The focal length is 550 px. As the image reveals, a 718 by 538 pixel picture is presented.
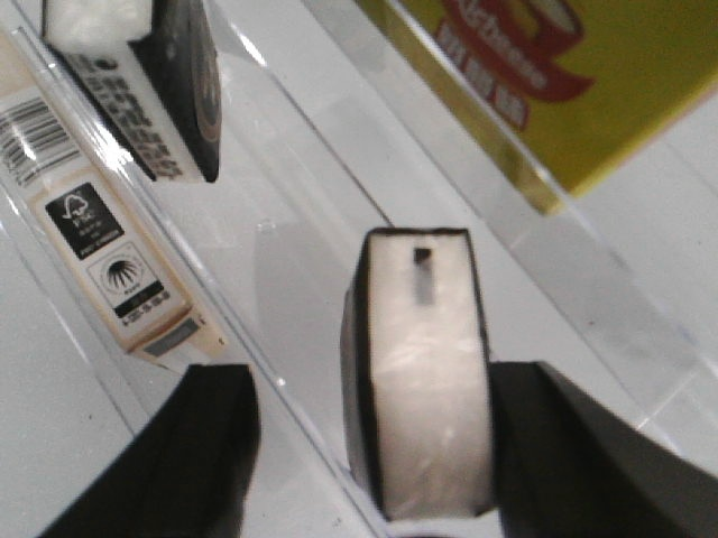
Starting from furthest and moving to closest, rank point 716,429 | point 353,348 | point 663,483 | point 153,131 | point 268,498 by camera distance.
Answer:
point 716,429 > point 268,498 > point 153,131 > point 353,348 > point 663,483

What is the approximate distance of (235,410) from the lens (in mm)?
100

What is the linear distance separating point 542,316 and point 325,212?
0.385ft

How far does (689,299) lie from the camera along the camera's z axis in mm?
281

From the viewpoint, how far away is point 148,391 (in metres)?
0.241

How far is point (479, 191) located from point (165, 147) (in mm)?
168

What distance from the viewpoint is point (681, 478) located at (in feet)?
0.241

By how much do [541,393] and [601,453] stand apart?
0.071 ft

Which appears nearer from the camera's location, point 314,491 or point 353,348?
point 353,348

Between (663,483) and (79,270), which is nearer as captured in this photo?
(663,483)

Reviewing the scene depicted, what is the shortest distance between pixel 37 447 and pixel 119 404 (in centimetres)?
3.5

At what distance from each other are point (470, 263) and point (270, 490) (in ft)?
0.575

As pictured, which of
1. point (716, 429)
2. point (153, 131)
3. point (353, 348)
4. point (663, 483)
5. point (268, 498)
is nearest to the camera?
point (663, 483)

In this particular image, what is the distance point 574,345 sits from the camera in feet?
0.878

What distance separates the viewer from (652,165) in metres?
0.301

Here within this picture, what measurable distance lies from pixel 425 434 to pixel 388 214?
0.192 m

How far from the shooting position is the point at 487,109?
223mm

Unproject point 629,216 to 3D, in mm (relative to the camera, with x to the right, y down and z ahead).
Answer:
(143, -20, 291)

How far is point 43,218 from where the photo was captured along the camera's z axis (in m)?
0.169

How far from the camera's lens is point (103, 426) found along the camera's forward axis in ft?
0.773

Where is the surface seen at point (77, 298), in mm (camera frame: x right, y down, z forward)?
(-124, 19, 249)

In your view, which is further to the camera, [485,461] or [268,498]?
[268,498]

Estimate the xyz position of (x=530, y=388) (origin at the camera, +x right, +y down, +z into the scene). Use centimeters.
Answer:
(3.3, 2.5, 10.4)
